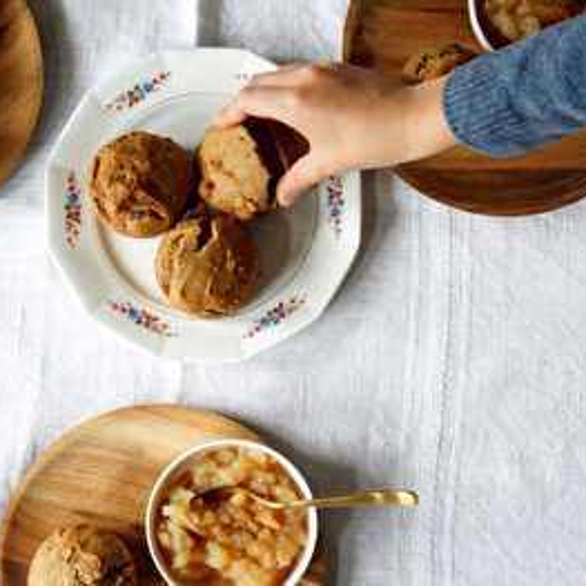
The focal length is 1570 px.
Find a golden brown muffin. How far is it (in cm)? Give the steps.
Location: (141, 183)
Opposite edges: (116, 230), (165, 139)
Span in pixels = sqrt((165 - 116)**2 + (230 - 139)**2) = 103 px
True span ~ 6.5 cm
Depth = focal length * true span / span in pixels = 1570 * 6.5 / 103 = 99.1 cm
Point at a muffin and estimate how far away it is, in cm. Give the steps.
Location: (246, 165)
Opposite edges: (206, 201), (293, 130)
Span in pixels = sqrt((293 - 206)**2 + (201 - 130)**2) = 112 px
True span ~ 7.1 cm
Depth = focal length * true span / span in pixels = 1570 * 7.1 / 112 = 99.5 cm
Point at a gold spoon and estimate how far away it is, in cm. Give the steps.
Location: (319, 502)
Opposite edges: (197, 497), (420, 500)
Span in pixels = sqrt((420 - 197)**2 + (500 - 497)**2) = 223 px
True span ~ 14.3 cm
Depth = focal length * true span / span in pixels = 1570 * 14.3 / 223 = 100.7 cm
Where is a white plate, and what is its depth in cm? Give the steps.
Location: (130, 261)
Opposite edges: (81, 101), (295, 333)
Span in pixels = sqrt((295 - 81)**2 + (333 - 101)**2) = 316 px
True span ~ 20.5 cm
Depth = focal length * true span / span in pixels = 1570 * 20.5 / 316 = 101.9 cm
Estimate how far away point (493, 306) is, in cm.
103.9
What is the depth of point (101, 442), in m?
1.020
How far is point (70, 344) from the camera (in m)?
1.041
